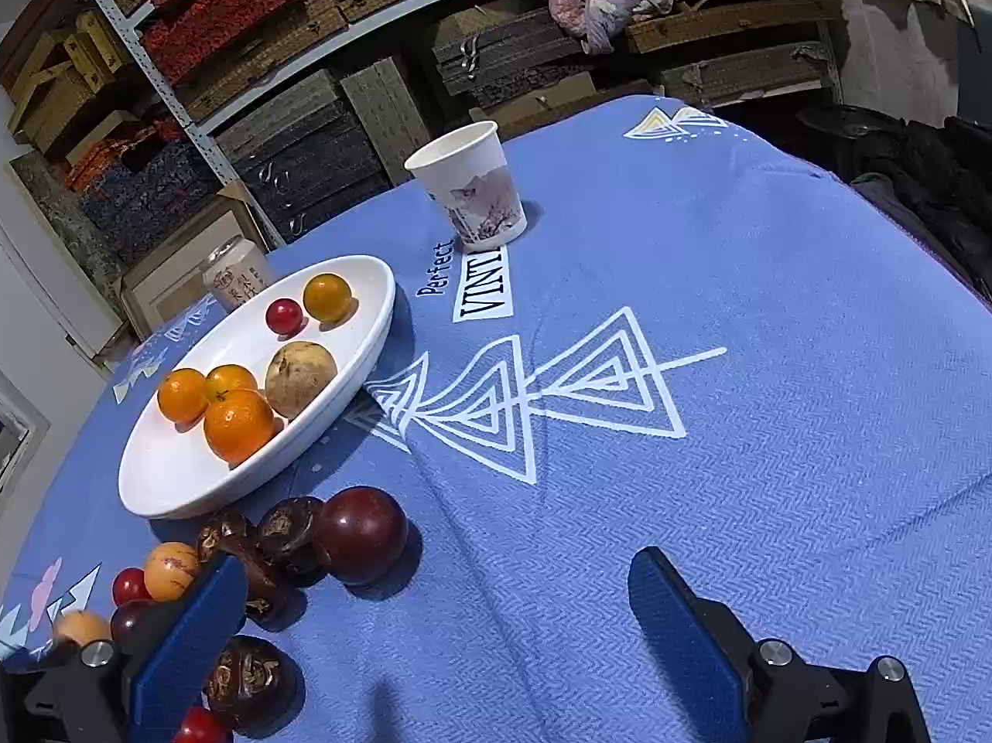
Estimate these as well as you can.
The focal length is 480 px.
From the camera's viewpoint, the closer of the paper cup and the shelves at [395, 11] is the paper cup.
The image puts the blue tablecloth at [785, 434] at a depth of 14 cm.
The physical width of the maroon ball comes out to 4 cm.
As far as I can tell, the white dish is 32 cm from the camera.
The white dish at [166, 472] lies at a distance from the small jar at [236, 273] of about 20 cm.
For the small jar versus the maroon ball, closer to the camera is the maroon ball.
